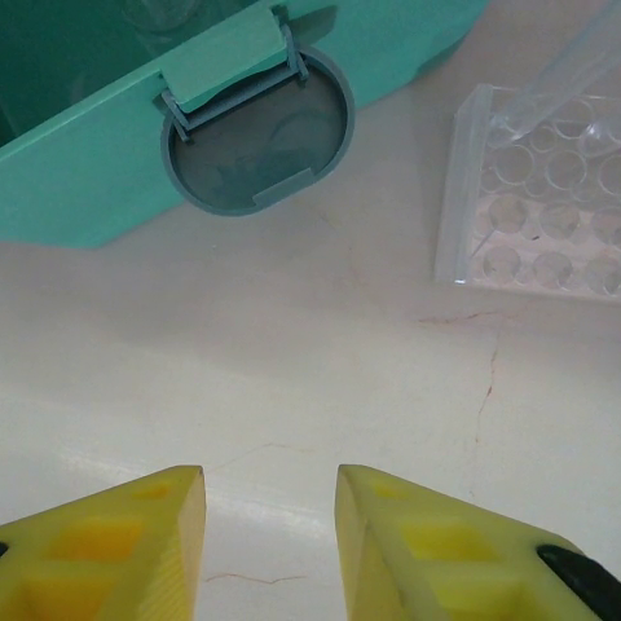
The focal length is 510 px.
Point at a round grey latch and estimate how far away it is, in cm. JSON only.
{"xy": [280, 141], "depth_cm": 12.9}
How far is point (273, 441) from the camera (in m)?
0.239
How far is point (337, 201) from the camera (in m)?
0.230
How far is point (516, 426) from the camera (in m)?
0.227
